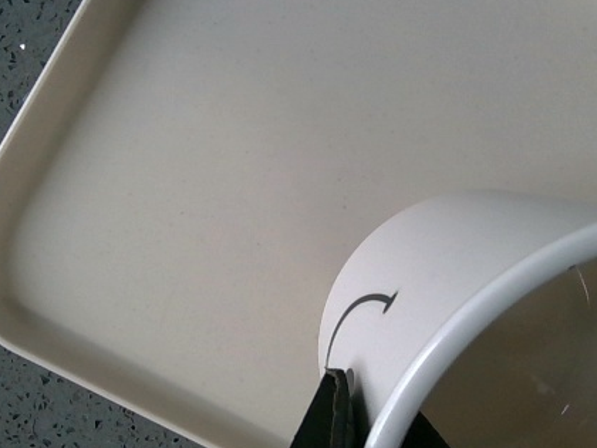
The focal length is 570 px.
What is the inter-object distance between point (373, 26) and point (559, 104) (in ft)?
0.246

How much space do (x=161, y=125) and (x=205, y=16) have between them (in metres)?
0.039

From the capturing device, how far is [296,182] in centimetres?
19.9

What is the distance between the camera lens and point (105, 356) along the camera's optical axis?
19.1cm

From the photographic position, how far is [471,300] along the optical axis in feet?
0.229

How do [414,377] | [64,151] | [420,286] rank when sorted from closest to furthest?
[414,377]
[420,286]
[64,151]

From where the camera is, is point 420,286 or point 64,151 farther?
point 64,151

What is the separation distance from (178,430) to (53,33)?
0.444 ft

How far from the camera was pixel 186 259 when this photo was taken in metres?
0.195

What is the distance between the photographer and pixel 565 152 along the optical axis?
213 mm

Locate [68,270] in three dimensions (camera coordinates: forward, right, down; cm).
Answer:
(18.9, -7.7, 1.6)

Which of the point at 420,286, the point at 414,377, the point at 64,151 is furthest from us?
the point at 64,151

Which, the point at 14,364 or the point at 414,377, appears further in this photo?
the point at 14,364

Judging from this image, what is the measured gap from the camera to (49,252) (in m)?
0.188

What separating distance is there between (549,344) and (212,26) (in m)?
0.150

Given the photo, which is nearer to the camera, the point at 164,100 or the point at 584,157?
the point at 164,100

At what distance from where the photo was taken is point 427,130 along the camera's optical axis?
0.673 feet

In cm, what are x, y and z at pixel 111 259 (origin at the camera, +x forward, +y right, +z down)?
(19.1, -6.3, 1.2)

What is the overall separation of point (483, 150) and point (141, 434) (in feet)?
0.526

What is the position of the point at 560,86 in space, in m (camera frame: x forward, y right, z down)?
(0.212, 0.096, -0.050)

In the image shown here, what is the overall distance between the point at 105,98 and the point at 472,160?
0.423 feet

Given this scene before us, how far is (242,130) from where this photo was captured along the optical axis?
196 mm

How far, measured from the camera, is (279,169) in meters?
0.198
